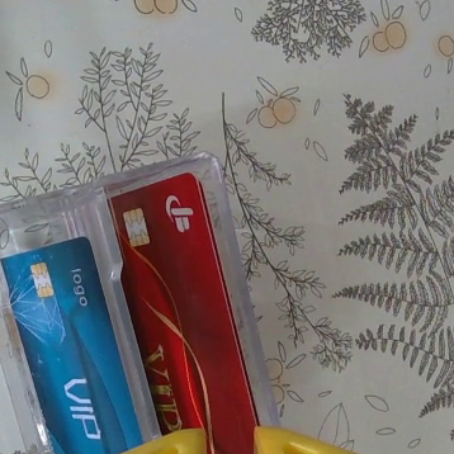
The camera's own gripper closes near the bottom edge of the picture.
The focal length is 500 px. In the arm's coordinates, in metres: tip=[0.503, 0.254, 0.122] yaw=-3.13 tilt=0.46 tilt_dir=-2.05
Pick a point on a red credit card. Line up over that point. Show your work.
Red credit card: at (178, 313)
Spot straight below the gripper: (186, 375)
Offset right in the image ≈ -0.003 m
Offset up in the image ≈ 0.018 m
Image right, in the arm's axes = (cos(yaw), sin(yaw)) = (cos(-3.13), sin(-3.13)) = (-1.000, -0.012)
Image up, in the arm's axes = (-sin(yaw), cos(yaw)) = (0.012, -1.000)
Move = offset right × image right + offset up × image up = -0.003 × (-1.000, -0.012) + 0.018 × (0.012, -1.000) = (0.003, -0.018) m
Target = tip + move = (0.503, 0.254) + (0.003, -0.018) = (0.506, 0.236) m
Length of the move = √(0.003² + (-0.018)²) = 0.018 m
Already lined up (within 0.02 m)? 0.018 < 0.02, so yes
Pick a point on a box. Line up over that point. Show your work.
Box: at (241, 326)
Spot straight below the gripper: (186, 375)
Offset right in the image ≈ 0.013 m
Offset up in the image ≈ 0.016 m
Image right, in the arm's axes = (cos(yaw), sin(yaw)) = (cos(-3.13), sin(-3.13)) = (-1.000, -0.012)
Image up, in the arm's axes = (-sin(yaw), cos(yaw)) = (0.012, -1.000)
Move = offset right × image right + offset up × image up = 0.013 × (-1.000, -0.012) + 0.016 × (0.012, -1.000) = (-0.013, -0.016) m
Target = tip + move = (0.503, 0.254) + (-0.013, -0.016) = (0.490, 0.238) m
Length of the move = √((-0.013)² + (-0.016)²) = 0.021 m
Already lined up (within 0.02 m)? 0.021 ≥ 0.02, so no
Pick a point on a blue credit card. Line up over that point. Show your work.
Blue credit card: at (70, 351)
Spot straight below the gripper: (186, 375)
Offset right in the image ≈ -0.035 m
Offset up in the image ≈ 0.005 m
Image right, in the arm's axes = (cos(yaw), sin(yaw)) = (cos(-3.13), sin(-3.13)) = (-1.000, -0.012)
Image up, in the arm's axes = (-sin(yaw), cos(yaw)) = (0.012, -1.000)
Move = offset right × image right + offset up × image up = -0.035 × (-1.000, -0.012) + 0.005 × (0.012, -1.000) = (0.035, -0.005) m
Target = tip + move = (0.503, 0.254) + (0.035, -0.005) = (0.538, 0.249) m
Length of the move = √(0.035² + (-0.005)²) = 0.035 m
Already lined up (within 0.02 m)? 0.035 ≥ 0.02, so no
